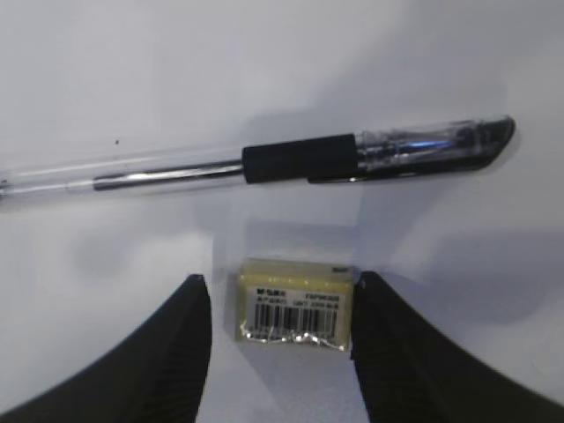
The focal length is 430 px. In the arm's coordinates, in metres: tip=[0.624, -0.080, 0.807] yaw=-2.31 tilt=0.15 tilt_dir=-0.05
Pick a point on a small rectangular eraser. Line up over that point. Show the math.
Small rectangular eraser: at (294, 304)
Spot straight below the gripper: (279, 285)
Offset right in the image ≈ 0.004 m
Offset up in the image ≈ -0.003 m
Image right, in the arm's axes = (cos(yaw), sin(yaw)) = (cos(-2.31), sin(-2.31)) = (-0.674, -0.739)
Image up, in the arm's axes = (-sin(yaw), cos(yaw)) = (0.739, -0.674)
Move = offset right · image right + offset up · image up = 0.004 · (-0.674, -0.739) + (-0.003) · (0.739, -0.674) = (-0.005, -0.001) m
New position = tip + move = (0.624, -0.080) + (-0.005, -0.001) = (0.619, -0.081) m
Length of the move = √((-0.005)² + (-0.001)²) = 0.005 m
Already lined up (within 0.02 m)? 0.005 < 0.02, so yes
